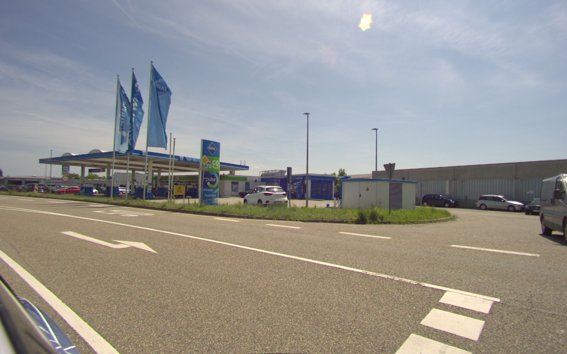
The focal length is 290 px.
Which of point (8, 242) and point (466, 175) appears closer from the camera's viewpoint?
point (8, 242)

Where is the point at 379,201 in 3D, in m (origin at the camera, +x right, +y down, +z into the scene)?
(5.56, 1.40, 16.38)

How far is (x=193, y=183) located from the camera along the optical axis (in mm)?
57289

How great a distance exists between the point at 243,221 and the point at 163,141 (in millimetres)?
11897

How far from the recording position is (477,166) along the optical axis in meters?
32.2

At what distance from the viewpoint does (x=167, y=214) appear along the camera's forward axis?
1484 centimetres

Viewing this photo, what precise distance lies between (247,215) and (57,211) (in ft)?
37.3

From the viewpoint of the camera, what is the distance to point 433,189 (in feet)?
120

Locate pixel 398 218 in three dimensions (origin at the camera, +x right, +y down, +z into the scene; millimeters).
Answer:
(5371, 1839, 13218)

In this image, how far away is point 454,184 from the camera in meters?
34.3

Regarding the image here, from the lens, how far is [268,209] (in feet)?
51.8

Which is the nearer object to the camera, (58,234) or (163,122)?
(58,234)

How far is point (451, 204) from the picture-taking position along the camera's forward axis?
32.1m

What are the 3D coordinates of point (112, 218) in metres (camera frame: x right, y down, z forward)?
(-7.17, 1.77, 12.63)

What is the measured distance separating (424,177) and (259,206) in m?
28.7

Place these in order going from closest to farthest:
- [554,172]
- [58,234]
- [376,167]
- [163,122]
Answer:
1. [58,234]
2. [163,122]
3. [376,167]
4. [554,172]

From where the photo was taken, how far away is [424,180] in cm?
3738

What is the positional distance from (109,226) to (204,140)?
24.5 feet

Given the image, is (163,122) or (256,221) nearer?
(256,221)

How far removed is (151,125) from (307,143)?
36.4ft

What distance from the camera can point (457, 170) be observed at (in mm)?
33940

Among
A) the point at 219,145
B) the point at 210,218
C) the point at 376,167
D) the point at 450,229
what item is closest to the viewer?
the point at 450,229

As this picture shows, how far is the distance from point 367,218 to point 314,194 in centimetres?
3879
